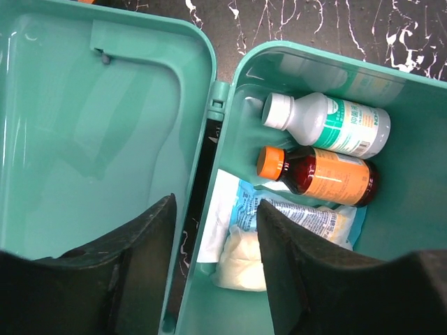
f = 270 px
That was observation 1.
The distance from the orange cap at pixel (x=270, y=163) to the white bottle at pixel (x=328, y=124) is 0.055 meters.
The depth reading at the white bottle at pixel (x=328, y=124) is 0.217 meters.
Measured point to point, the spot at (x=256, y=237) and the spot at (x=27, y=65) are 0.213 meters apart.
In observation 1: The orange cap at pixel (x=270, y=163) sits 0.232 meters from the camera.
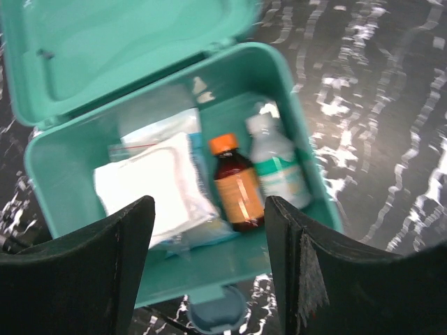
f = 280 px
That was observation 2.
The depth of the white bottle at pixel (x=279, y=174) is 0.263 meters.
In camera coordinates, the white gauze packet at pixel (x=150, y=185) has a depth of 0.265 meters.
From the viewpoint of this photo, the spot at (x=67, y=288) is 0.062 meters away.
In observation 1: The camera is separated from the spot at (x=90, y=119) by 0.186 meters.
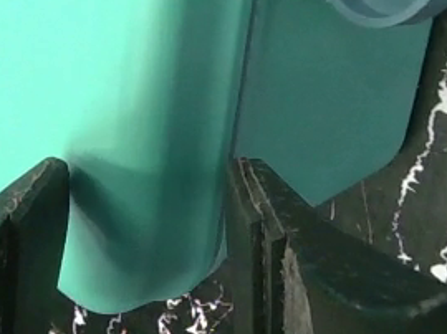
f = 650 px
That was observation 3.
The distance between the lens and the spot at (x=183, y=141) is 0.142 meters.
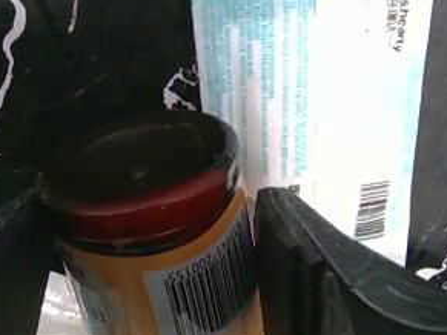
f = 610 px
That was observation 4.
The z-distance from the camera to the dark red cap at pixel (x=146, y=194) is 0.120 meters.
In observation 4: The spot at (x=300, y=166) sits 0.163 meters from the camera.
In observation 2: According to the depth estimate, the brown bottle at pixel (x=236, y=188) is 0.271 meters from the camera.
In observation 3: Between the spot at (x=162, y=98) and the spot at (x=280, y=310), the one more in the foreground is the spot at (x=280, y=310).
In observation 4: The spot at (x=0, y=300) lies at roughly 0.097 meters from the camera.
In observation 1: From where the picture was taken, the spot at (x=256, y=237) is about 0.234 meters away.
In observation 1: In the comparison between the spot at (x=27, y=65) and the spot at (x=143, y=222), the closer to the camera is the spot at (x=143, y=222).
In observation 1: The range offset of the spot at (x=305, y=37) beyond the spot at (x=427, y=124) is 0.057 meters.
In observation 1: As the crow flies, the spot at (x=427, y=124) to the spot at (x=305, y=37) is 0.126 meters.
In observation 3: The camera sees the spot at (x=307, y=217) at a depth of 0.104 meters.
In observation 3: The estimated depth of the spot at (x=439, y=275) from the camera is 0.269 meters.
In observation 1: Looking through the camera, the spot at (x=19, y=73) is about 0.185 meters away.
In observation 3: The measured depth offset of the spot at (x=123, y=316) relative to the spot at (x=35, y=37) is 0.256 meters.
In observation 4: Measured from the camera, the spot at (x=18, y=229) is 0.112 meters away.
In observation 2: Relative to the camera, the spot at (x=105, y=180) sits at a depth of 0.280 meters.
